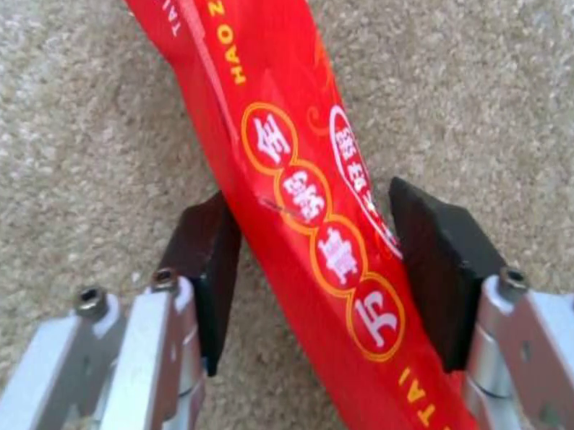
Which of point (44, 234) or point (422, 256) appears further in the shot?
point (44, 234)

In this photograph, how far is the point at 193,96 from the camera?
0.111 m

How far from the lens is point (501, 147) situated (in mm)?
145

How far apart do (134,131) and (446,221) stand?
0.388 feet

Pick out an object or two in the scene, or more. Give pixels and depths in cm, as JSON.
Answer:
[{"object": "wrapper", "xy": [284, 127], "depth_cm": 11.3}]

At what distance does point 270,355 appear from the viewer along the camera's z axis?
5.75 inches

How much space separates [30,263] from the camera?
0.134 m

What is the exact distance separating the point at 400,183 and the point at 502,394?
0.063m

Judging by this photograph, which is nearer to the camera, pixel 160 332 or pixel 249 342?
pixel 160 332

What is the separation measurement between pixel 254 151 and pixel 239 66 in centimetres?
2.1

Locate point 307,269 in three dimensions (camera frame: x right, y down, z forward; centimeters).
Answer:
(0.6, 1.3, 11.1)

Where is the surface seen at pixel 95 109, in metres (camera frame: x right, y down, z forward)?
(-0.077, -0.032, 0.141)

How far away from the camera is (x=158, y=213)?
0.140 m

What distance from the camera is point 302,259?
0.364 ft

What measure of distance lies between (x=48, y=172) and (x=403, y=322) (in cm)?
13.8

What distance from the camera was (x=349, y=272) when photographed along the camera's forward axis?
11.4 cm

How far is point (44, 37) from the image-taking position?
0.143m

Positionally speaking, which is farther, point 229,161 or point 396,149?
point 396,149
